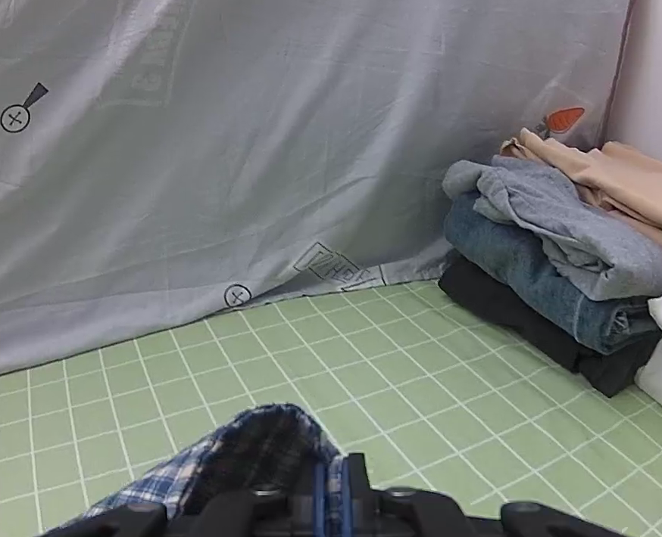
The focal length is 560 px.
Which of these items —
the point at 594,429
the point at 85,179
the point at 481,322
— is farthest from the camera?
the point at 481,322

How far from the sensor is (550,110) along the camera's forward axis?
24.35 inches

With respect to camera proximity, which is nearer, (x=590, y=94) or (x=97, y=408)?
(x=97, y=408)

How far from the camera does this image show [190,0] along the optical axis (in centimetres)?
45.7

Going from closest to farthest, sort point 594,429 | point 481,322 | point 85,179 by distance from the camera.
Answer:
point 594,429
point 85,179
point 481,322

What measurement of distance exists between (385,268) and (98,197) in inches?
12.78

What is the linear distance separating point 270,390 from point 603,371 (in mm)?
293

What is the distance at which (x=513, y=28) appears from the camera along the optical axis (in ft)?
1.810

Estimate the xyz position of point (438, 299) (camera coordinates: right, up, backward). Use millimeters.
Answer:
(118, -33, -613)

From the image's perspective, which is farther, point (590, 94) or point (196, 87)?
point (590, 94)

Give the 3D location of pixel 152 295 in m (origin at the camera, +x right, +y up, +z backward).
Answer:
(-0.184, -0.026, -0.561)

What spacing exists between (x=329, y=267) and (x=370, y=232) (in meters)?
0.059

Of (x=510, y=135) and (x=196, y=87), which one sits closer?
(x=196, y=87)

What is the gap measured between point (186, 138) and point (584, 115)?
47.3 cm

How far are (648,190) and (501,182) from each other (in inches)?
6.01

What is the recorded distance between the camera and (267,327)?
561 millimetres

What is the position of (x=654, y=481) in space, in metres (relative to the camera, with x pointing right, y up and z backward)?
(0.247, -0.156, -0.355)

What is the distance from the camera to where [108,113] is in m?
0.479

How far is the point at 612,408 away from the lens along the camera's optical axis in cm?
43.4

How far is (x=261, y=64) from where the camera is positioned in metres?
0.514

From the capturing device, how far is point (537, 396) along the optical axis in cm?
45.4

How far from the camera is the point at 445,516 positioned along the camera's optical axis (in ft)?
0.274

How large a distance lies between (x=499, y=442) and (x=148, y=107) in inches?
16.64
